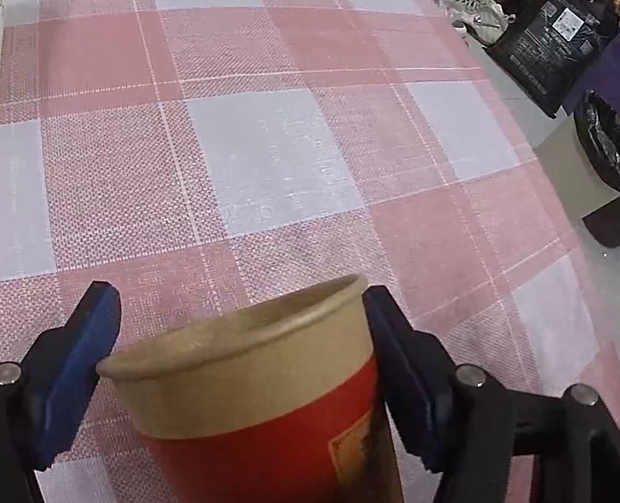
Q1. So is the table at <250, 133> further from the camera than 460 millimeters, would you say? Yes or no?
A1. No.

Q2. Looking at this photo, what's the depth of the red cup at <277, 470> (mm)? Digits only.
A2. 78

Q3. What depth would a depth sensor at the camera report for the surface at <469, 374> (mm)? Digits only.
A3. 85

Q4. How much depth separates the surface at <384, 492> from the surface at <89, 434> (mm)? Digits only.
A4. 39

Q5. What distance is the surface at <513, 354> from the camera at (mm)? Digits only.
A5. 218

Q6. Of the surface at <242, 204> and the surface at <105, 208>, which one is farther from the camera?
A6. surface at <242, 204>

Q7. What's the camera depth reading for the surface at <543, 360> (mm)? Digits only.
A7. 226

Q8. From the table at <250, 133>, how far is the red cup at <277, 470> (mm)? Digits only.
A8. 163

